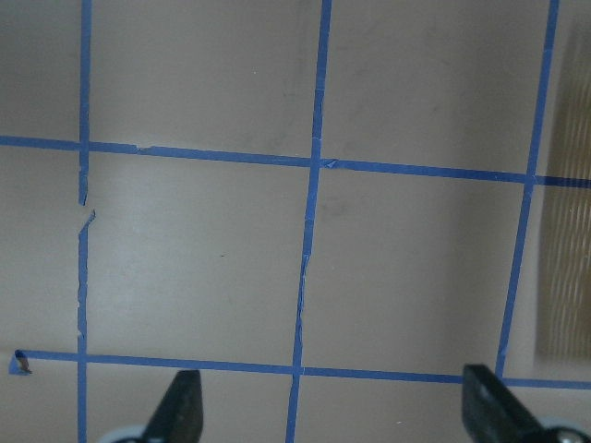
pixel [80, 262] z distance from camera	47cm
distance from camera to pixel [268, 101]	45cm
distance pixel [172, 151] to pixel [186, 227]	8cm
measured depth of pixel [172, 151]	46cm
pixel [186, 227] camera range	47cm
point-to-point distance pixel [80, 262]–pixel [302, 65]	32cm
